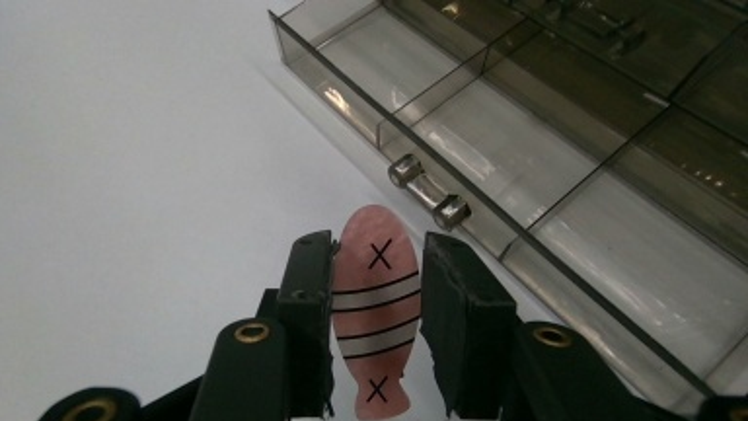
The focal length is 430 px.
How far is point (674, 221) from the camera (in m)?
0.167
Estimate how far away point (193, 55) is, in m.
0.231
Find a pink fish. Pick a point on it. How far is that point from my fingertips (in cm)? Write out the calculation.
Where the fingertips would meet: at (367, 258), depth ≈ 11.2 cm
Pink fish: at (376, 279), depth ≈ 9.5 cm
Ahead = object depth - fingertip depth = 9.5 - 11.2 = -1.7 cm
Right of the fingertips ≈ 0.1 cm
Down from the fingertips ≈ 0.4 cm
Total distance = √(ahead² + right² + down²) = √((-1.7)² + 0.1² + 0.4²) = 1.7 cm
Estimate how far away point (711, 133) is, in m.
0.157
